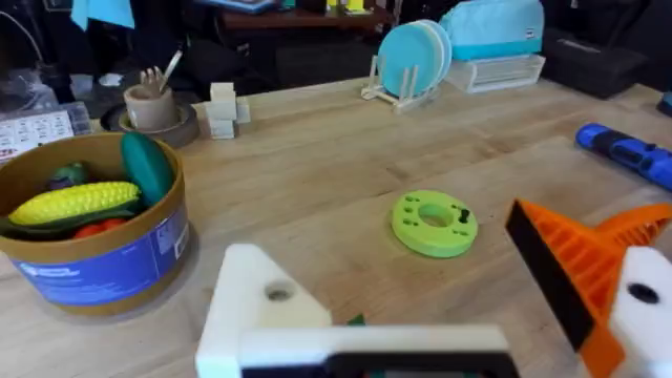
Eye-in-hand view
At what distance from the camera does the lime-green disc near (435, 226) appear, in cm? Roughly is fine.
42

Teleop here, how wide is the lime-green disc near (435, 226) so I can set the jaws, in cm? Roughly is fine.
9

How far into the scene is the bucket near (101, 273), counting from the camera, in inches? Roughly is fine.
11

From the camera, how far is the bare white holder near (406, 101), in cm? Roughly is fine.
64

